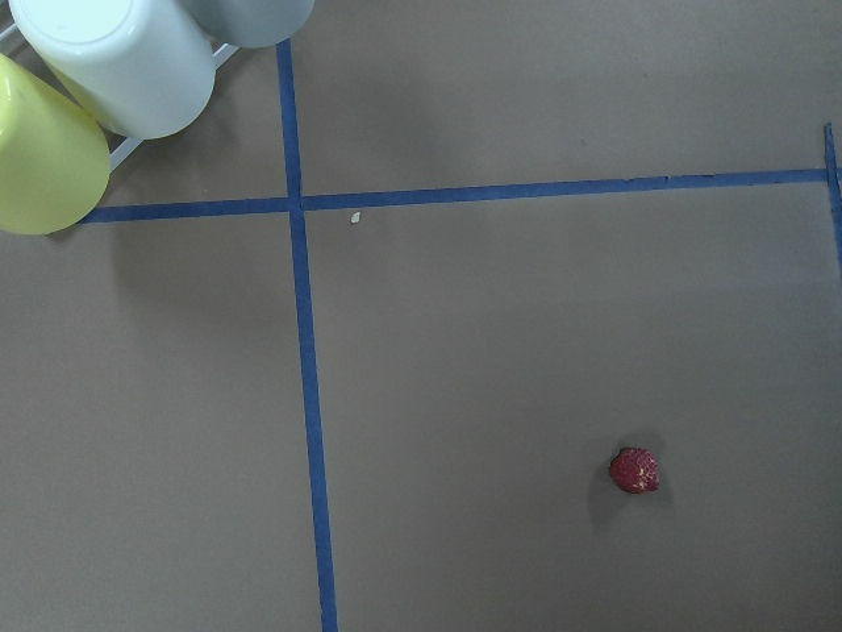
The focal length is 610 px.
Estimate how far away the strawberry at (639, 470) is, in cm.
38.1
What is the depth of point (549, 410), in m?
0.421
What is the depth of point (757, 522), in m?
0.434
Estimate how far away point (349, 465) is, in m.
0.401
